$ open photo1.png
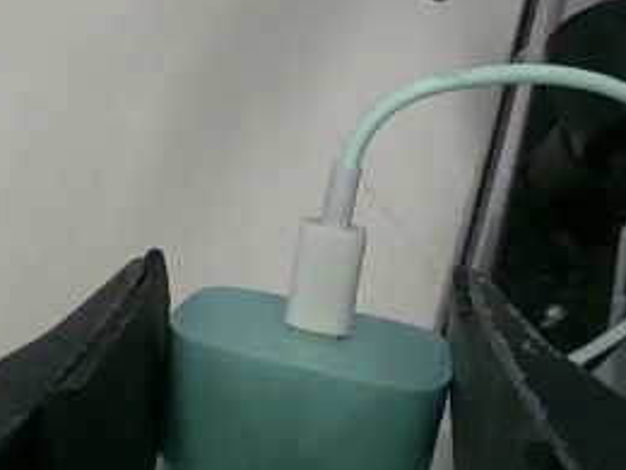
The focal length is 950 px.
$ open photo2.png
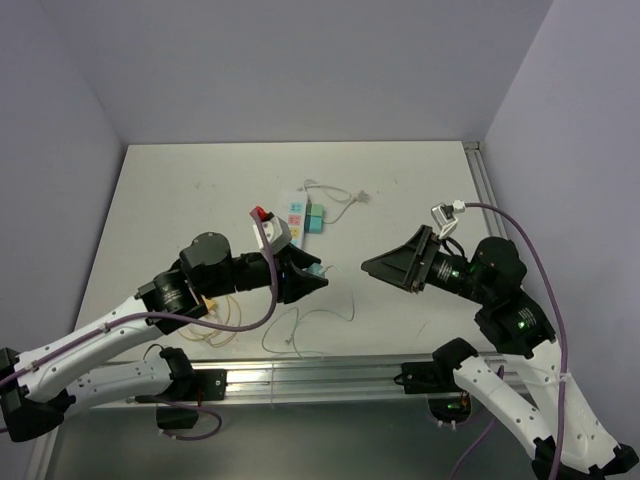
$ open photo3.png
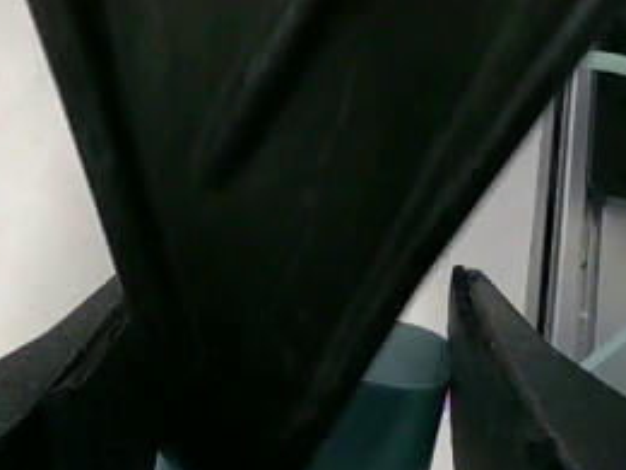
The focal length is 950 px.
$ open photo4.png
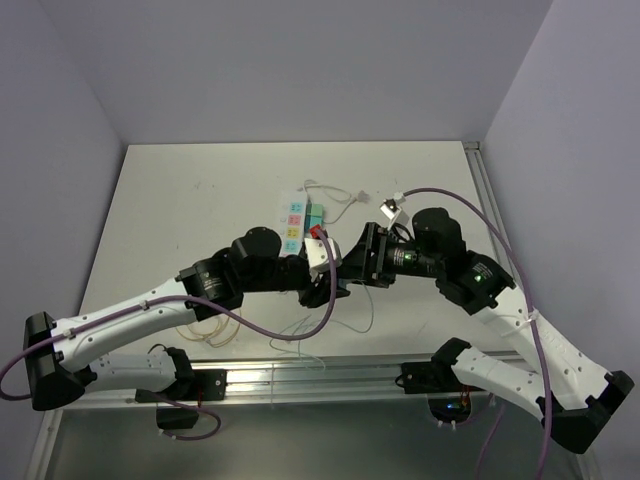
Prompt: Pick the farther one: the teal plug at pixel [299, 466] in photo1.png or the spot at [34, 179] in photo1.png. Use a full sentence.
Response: Of the teal plug at pixel [299, 466] in photo1.png and the spot at [34, 179] in photo1.png, the more remote from the camera is the spot at [34, 179] in photo1.png.

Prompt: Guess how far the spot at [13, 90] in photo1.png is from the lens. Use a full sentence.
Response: From the lens, the spot at [13, 90] in photo1.png is about 53.2 cm away.

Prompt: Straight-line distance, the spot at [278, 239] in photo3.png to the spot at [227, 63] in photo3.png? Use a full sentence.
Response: A string stretched from the spot at [278, 239] in photo3.png to the spot at [227, 63] in photo3.png would measure 1.8 cm.

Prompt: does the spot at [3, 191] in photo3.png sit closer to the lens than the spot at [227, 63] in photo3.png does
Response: Nope

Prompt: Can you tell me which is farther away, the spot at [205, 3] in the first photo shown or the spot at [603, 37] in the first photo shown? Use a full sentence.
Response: Of the spot at [205, 3] in the first photo shown and the spot at [603, 37] in the first photo shown, the one sitting further away is the spot at [205, 3] in the first photo shown.

